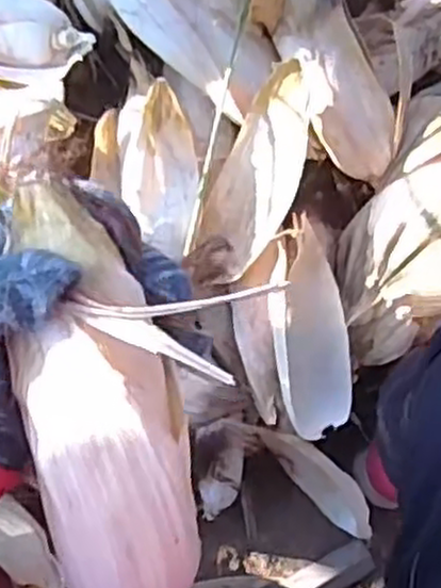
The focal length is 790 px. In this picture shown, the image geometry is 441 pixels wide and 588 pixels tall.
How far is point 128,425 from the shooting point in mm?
301

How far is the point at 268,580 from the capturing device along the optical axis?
76.7 cm

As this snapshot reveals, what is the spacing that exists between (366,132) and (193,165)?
0.490ft

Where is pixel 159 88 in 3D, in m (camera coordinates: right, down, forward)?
(-0.047, -0.161, 0.637)

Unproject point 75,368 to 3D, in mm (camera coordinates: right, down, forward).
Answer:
(-54, 28, 298)

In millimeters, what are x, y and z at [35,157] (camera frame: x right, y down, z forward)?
(-141, -105, 626)

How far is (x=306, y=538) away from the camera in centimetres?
76.6

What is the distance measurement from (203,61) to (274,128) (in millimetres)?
76

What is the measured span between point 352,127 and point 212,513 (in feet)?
1.231

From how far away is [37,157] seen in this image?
0.628 metres

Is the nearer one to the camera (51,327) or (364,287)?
(51,327)

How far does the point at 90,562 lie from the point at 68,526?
20 millimetres

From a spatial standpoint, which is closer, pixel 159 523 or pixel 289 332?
pixel 159 523

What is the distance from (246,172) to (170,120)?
7.6 cm

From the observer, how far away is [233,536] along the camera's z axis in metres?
0.767

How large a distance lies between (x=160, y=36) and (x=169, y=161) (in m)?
0.097

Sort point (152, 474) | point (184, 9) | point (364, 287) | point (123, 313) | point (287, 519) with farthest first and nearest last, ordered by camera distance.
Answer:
point (287, 519), point (364, 287), point (184, 9), point (152, 474), point (123, 313)

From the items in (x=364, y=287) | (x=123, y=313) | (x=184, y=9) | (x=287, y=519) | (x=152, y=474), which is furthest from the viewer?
(x=287, y=519)

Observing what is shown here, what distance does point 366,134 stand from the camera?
66.9 cm

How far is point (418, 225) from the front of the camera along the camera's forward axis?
66.4 centimetres

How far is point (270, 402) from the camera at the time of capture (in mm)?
686

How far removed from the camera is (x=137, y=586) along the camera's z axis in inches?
13.29

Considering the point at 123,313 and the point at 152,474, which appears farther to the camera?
the point at 152,474
